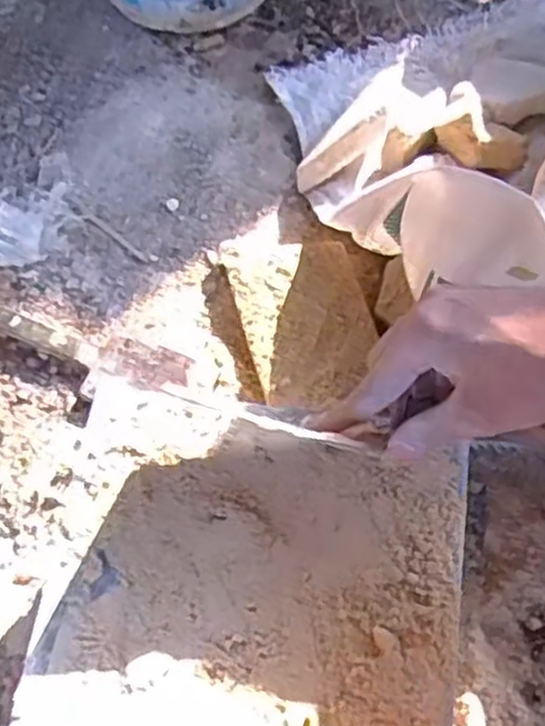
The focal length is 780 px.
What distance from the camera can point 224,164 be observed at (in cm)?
72.1

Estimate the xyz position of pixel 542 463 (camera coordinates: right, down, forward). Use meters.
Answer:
(0.187, 0.070, 0.522)

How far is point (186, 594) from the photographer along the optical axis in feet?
1.411

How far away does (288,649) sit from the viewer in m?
0.406

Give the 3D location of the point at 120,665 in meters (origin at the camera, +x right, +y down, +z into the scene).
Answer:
(-0.080, 0.163, 0.418)

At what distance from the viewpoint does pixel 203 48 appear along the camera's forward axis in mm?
785

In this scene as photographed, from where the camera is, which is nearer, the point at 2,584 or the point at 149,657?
the point at 149,657

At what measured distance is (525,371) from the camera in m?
0.356

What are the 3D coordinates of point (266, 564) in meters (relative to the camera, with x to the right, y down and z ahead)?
(-0.002, 0.112, 0.430)

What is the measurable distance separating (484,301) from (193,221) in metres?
0.380

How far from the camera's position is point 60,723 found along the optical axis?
0.407m

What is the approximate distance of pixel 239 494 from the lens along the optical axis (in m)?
0.450

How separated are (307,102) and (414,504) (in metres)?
0.437

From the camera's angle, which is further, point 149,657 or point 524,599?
point 524,599

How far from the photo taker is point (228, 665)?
0.411 metres

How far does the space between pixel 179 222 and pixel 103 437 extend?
28.2cm

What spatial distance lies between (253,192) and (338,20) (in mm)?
213

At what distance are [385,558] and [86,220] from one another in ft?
1.433

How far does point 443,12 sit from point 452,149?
20.5 cm

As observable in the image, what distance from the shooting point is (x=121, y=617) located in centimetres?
42.8
